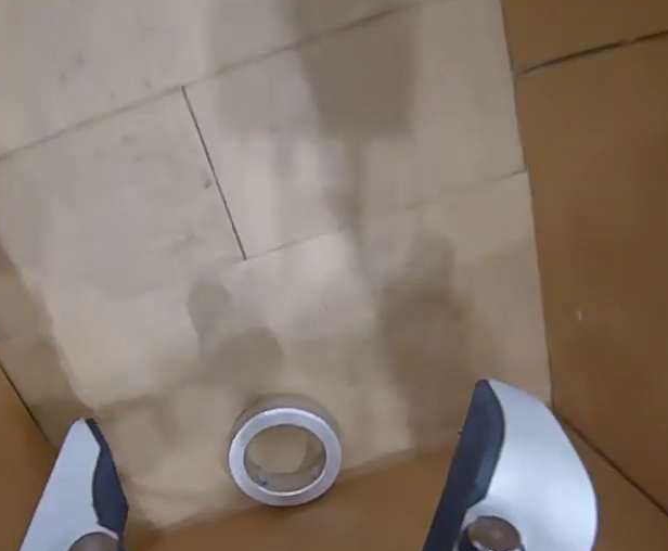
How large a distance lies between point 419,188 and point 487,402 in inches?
5.01

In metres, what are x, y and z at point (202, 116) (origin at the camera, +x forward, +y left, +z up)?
(0.199, 0.047, 0.055)

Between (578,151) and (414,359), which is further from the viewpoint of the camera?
(414,359)

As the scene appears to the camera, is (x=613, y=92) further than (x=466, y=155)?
No

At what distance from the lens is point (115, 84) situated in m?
0.192

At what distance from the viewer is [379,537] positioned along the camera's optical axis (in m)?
0.199

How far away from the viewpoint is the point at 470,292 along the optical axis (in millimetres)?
226

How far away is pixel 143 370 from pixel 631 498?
19.7 centimetres

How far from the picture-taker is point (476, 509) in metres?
0.083

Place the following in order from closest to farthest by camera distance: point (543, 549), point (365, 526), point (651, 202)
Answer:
point (543, 549) < point (651, 202) < point (365, 526)

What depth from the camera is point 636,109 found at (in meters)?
0.142

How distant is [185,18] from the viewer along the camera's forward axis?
0.622ft

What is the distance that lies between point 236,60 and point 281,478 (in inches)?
6.84

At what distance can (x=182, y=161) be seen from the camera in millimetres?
201

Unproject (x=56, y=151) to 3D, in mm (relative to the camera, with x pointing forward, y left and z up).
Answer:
(194, 100, 44)

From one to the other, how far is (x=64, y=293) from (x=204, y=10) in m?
0.115

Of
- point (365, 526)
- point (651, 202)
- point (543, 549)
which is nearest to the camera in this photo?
point (543, 549)

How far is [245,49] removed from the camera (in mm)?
195

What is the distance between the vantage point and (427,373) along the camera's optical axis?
23.2 cm

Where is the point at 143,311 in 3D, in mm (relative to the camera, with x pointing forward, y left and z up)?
(211, 77, -16)

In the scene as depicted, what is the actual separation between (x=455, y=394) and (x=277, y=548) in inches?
4.13

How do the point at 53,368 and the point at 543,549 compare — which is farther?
the point at 53,368

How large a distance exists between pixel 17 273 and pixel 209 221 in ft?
0.255
